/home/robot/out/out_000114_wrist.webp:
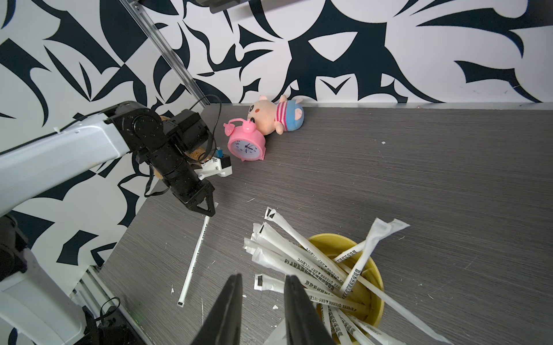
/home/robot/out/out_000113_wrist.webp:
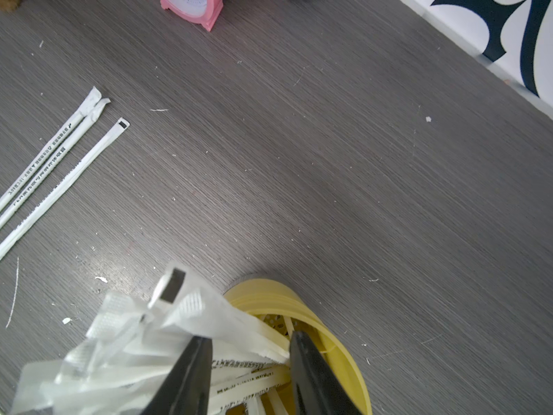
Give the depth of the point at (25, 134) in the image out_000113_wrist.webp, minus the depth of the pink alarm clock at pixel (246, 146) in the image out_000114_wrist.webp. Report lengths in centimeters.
-26.5 cm
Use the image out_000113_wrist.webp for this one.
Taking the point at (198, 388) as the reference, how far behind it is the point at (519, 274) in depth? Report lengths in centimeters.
24.0 cm
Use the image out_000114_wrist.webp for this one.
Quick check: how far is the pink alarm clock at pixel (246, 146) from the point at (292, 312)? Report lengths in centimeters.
48.5 cm
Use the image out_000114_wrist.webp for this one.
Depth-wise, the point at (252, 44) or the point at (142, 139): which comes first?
the point at (142, 139)
